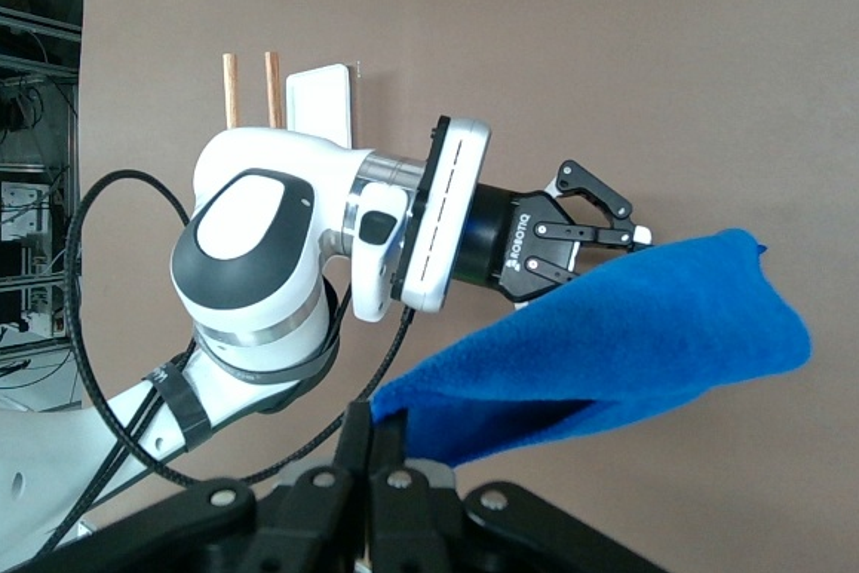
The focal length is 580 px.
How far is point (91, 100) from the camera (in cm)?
113.4
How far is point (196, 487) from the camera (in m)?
0.11
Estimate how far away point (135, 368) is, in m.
1.06
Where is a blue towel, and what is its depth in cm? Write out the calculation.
Position in the image: (675, 321)
Opposite edges: (561, 286), (609, 428)
Span in the image = sqrt((609 - 561)^2 + (428 - 286)^2) = 150 px
Actual span: about 4.8 cm
Distance = focal length * actual span / span in the image = 580 * 4.8 / 150 = 18.6 cm
